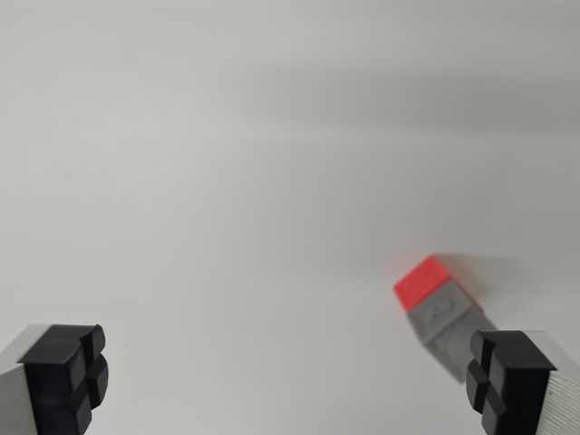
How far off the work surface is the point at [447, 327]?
105 mm.

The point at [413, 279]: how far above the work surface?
16 mm.

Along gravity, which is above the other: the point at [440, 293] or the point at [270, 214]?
The point at [440, 293].

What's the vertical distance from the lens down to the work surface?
444 mm.

